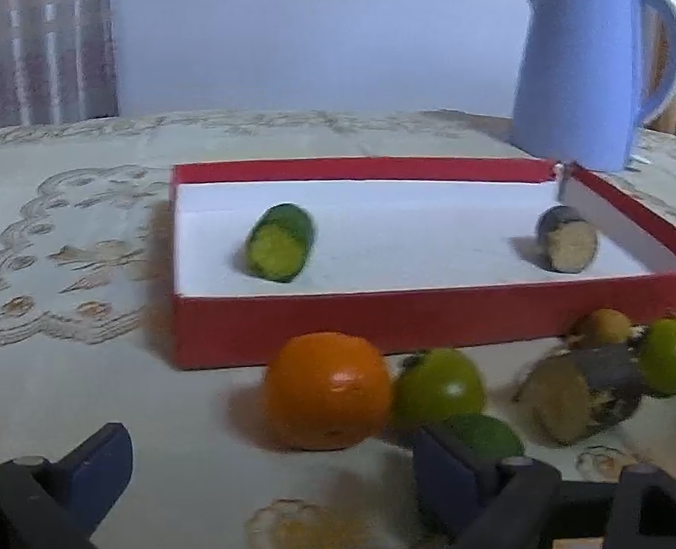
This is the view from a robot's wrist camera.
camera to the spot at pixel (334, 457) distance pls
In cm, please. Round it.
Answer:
19
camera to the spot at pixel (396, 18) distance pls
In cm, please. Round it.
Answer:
114
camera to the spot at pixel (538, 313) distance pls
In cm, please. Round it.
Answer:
26
